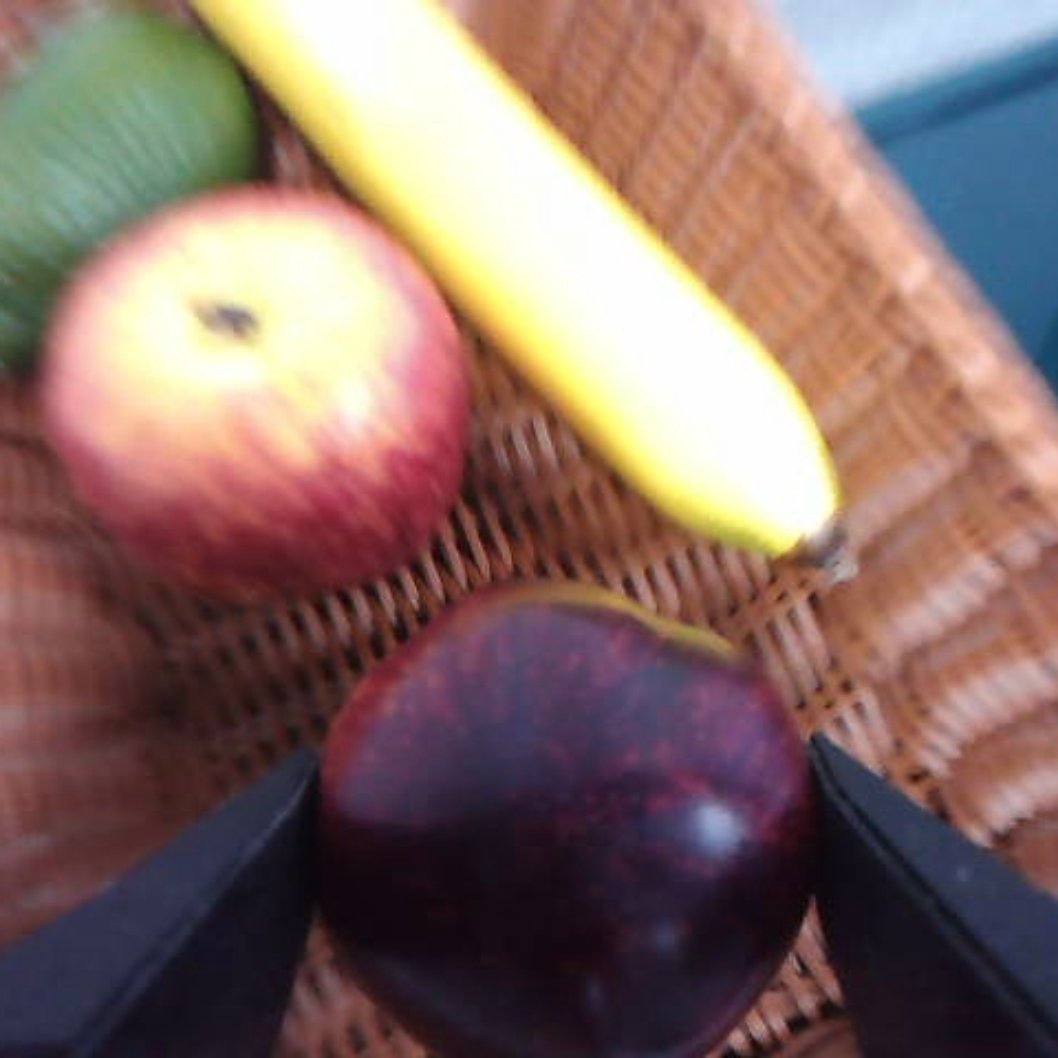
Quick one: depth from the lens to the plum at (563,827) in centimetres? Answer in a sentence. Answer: From the lens, the plum at (563,827) is about 9.3 cm away.
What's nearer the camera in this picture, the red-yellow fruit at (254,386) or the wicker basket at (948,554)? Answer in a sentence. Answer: Between the wicker basket at (948,554) and the red-yellow fruit at (254,386), the nearer to the camera turns out to be the red-yellow fruit.
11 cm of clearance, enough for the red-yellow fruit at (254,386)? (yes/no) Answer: yes
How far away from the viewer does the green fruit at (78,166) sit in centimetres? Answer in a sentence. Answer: From the viewpoint of this photo, the green fruit at (78,166) is 18.8 cm away.
